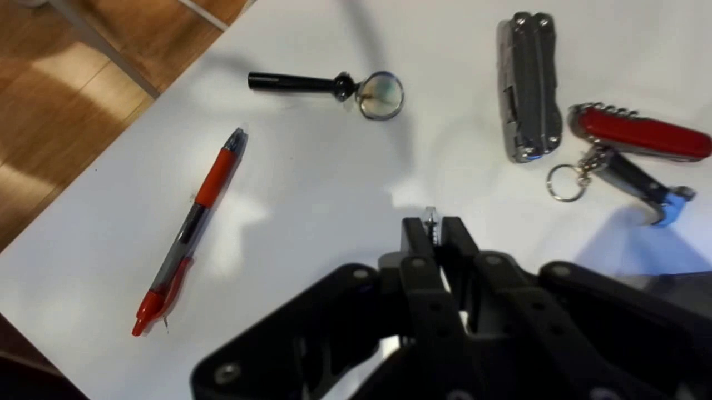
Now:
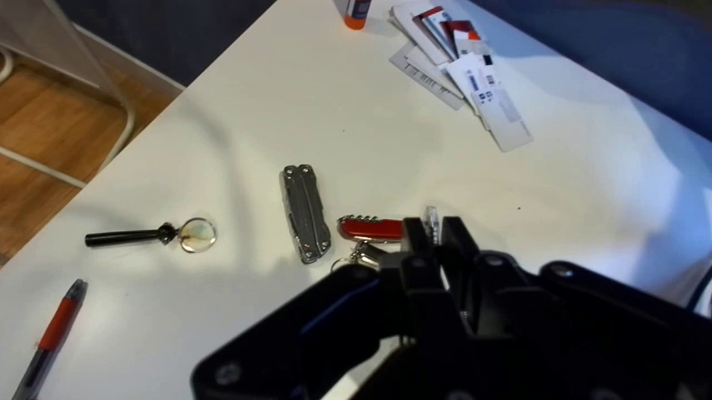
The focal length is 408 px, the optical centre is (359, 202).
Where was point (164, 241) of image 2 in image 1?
[341, 97]
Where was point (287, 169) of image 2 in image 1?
[518, 17]
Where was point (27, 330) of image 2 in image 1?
[184, 178]
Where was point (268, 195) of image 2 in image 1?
[479, 54]
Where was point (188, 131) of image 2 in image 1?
out of view
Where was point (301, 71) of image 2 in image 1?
out of view
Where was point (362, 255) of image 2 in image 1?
[603, 166]
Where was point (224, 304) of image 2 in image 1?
[403, 194]
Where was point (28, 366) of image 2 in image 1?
[185, 219]
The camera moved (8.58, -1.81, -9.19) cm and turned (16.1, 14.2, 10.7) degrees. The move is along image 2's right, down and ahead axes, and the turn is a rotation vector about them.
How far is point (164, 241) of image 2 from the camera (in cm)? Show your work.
In image 1: (341, 97)
Lens distortion: small
Without the rotation = (341, 97) rotated by (-16.1, -14.2, -10.7) degrees = (229, 227)
Parallax in x = 229 − 164 = 65 px
Pixels from centre = 229 − 359 = -130 px
Depth = (focal length × move right − pixels from centre × move ahead) / parallax = (408 × 8.58 − (-130) × (-9.19)) / 65 = (3500.64 − 1194.7) / 65 = 2305.94 / 65 = 35.5 cm
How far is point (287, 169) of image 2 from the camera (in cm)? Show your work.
In image 1: (518, 17)
Lens distortion: small
Without the rotation = (518, 17) rotated by (-16.1, -14.2, -10.7) degrees = (380, 135)
Parallax in x = 380 − 287 = 93 px
Pixels from centre = 380 − 359 = 21 px
Depth = (focal length × move right − pixels from centre × move ahead) / parallax = (408 × 8.58 − 21 × (-9.19)) / 93 = (3500.64 − (-192.99)) / 93 = 3693.63 / 93 = 39.7 cm
